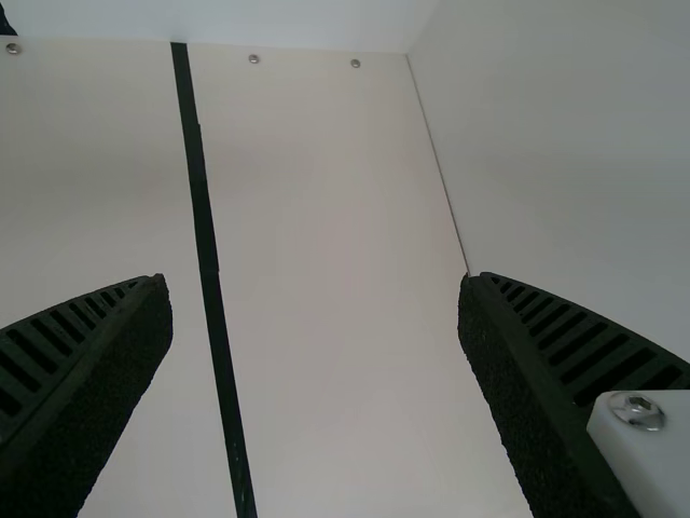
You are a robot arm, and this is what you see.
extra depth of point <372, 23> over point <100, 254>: 0.14m
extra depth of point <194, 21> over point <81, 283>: 0.09m
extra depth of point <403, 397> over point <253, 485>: 0.07m
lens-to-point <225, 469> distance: 0.39m
